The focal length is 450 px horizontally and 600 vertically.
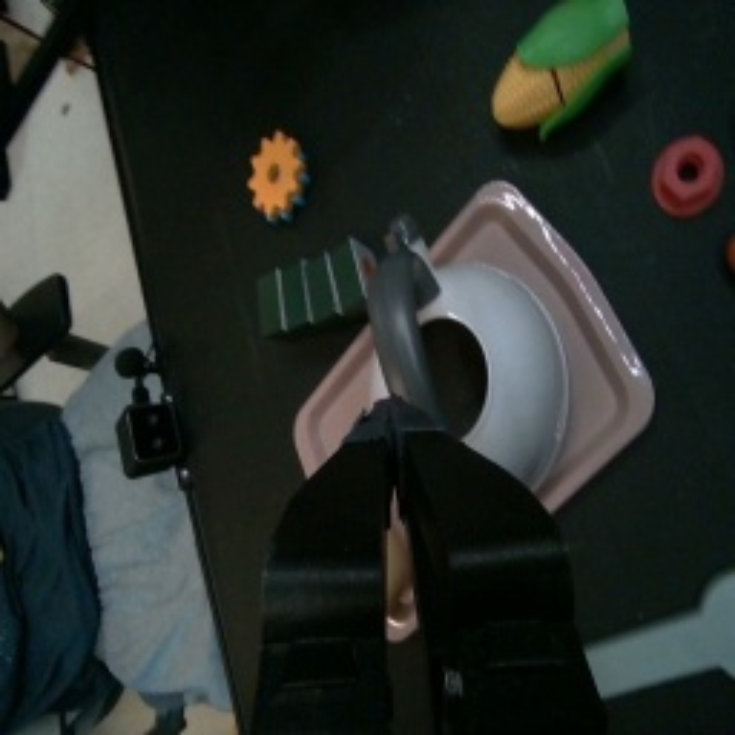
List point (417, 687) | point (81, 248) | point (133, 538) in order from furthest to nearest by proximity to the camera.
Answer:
point (81, 248) → point (133, 538) → point (417, 687)

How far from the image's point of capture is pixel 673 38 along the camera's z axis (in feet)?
0.902

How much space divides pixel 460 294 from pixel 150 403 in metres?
0.316

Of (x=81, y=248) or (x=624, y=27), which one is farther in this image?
(x=81, y=248)

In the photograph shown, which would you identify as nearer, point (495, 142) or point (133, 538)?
point (495, 142)

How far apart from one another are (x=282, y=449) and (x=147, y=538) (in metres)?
0.285

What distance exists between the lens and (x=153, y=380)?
1.514ft

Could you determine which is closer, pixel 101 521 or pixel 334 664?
pixel 334 664

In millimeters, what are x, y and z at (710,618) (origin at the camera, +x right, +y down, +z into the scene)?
(184, 103, 241)

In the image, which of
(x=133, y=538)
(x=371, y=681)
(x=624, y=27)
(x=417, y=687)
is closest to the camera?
(x=371, y=681)

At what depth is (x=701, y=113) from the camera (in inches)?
10.40

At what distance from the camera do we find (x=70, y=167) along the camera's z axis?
1.772 metres

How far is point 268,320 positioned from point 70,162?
1890 millimetres

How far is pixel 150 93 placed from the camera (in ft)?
1.701

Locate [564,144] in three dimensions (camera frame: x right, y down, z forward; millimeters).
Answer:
(130, -110, 299)

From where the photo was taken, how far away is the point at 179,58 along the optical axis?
500mm

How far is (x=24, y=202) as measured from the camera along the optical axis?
190.7 centimetres

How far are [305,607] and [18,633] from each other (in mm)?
672

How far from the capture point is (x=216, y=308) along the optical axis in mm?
435

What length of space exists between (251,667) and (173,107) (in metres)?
0.438

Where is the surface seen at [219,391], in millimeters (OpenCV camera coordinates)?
(-141, 19, 423)

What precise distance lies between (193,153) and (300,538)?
472 millimetres

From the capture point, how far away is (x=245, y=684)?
377 mm
